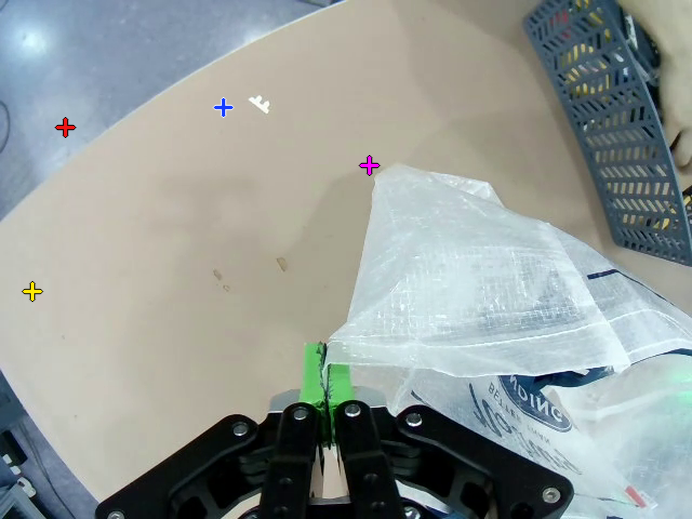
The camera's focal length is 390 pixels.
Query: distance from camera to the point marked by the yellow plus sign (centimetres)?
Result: 31.6
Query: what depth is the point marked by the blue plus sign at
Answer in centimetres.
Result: 30.9
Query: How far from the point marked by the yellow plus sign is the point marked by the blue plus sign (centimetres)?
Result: 27.5
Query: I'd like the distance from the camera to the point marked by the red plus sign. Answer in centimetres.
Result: 105.7
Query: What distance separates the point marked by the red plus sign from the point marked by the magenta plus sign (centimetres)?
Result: 129.6
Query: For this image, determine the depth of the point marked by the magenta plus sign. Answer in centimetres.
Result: 32.8
